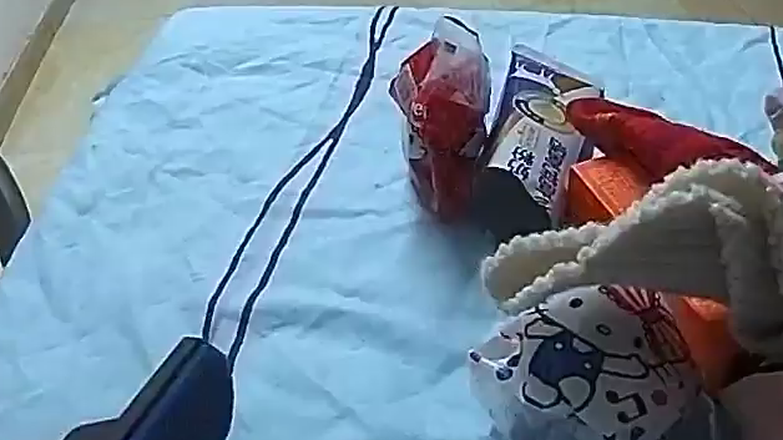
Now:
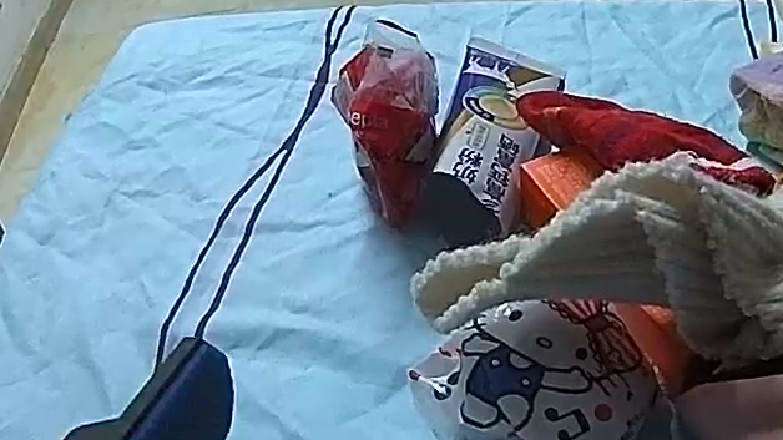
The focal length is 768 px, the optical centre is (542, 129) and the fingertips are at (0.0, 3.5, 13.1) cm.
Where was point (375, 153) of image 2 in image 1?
[433, 145]
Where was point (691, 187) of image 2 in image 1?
[758, 185]
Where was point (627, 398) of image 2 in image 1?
[679, 386]
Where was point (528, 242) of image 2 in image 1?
[605, 228]
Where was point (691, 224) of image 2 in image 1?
[755, 220]
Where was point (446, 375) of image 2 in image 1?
[507, 357]
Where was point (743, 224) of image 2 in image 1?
out of view
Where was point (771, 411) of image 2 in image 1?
out of view
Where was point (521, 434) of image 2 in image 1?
[581, 415]
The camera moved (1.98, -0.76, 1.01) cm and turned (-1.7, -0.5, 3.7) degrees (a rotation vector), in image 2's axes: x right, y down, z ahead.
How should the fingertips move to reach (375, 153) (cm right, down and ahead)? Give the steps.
Same point in image 1: (433, 145)
Lens distortion: small
Corrected for the turn = (433, 145) rotated by (1.7, 0.5, -3.7) degrees = (440, 129)
Shift in x = 440 - 375 = 65 px
Pixels from centre = 440 - 542 = -102 px
Depth = (focal length * move right - pixels from centre * move ahead) / shift = (768 * 1.98 - (-102) * 1.01) / 65 = (1520.64 - (-103.02)) / 65 = 1623.66 / 65 = 25.0 cm
Right of the camera = (x - centre x) * depth / focal length = (375 - 542) * 25.0 / 768 = -5.4 cm
Down from the camera = (y - centre y) * depth / focal length = (153 - 129) * 25.0 / 768 = 0.8 cm
Offset = (right, down, depth) - fingertips = (-5.4, 0.8, 25.0) - (0.0, 3.5, 13.1) = (-5.4, -2.7, 11.9) cm
Is that point where the fingertips would close? no
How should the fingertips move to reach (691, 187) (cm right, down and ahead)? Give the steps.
Same point in image 1: (758, 185)
Lens distortion: small
Corrected for the turn = (758, 185) rotated by (1.7, 0.5, -3.7) degrees = (767, 148)
Shift in x = 767 - 691 = 76 px
Pixels from centre = 767 - 542 = 225 px
Depth = (focal length * move right - pixels from centre * move ahead) / shift = (768 * 1.98 - 225 * 1.01) / 76 = (1520.64 - 227.25) / 76 = 1293.39 / 76 = 17.0 cm
Right of the camera = (x - centre x) * depth / focal length = (691 - 542) * 17.0 / 768 = 3.3 cm
Down from the camera = (y - centre y) * depth / focal length = (187 - 129) * 17.0 / 768 = 1.3 cm
Offset = (right, down, depth) - fingertips = (3.3, 1.3, 17.0) - (0.0, 3.5, 13.1) = (3.3, -2.2, 3.9) cm
Is that point where the fingertips would close? no
